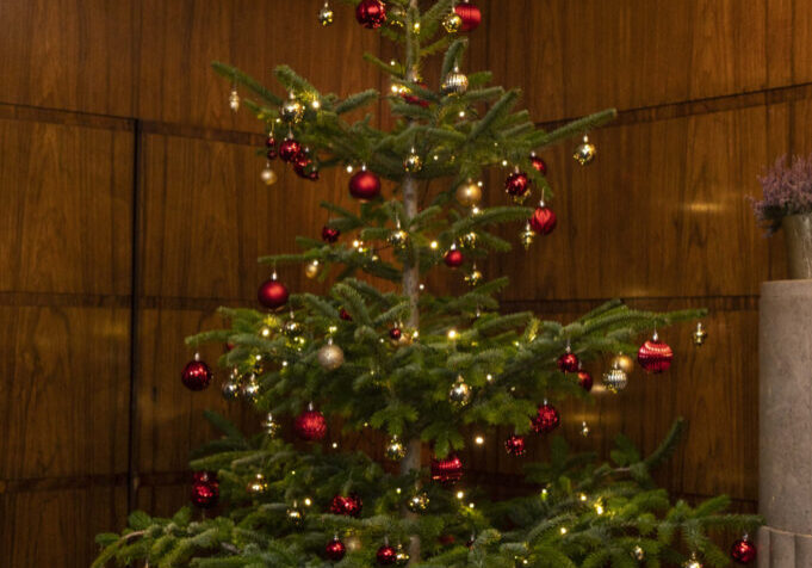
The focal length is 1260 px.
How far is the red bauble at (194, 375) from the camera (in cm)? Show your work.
Edges: (196, 358), (196, 391)
True size ≈ 8.6 cm
Apparent size = 391 − 358 = 33 px
Depth = focal length × true size ÷ apparent size = 1260 × 8.6 ÷ 33 = 328.4 cm
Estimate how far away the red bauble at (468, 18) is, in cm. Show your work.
Edges: (467, 1), (467, 31)
True size ≈ 7.8 cm
Apparent size = 31 − 1 = 30 px
Depth = focal length × true size ÷ apparent size = 1260 × 7.8 ÷ 30 = 327.6 cm
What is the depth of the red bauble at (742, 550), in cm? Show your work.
Edges: (743, 535), (743, 565)
True size ≈ 7.6 cm
Apparent size = 565 − 535 = 30 px
Depth = focal length × true size ÷ apparent size = 1260 × 7.6 ÷ 30 = 319.2 cm
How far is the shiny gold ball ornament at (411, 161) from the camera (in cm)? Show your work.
Edges: (413, 147), (413, 173)
True size ≈ 6.5 cm
Apparent size = 173 − 147 = 26 px
Depth = focal length × true size ÷ apparent size = 1260 × 6.5 ÷ 26 = 315.0 cm
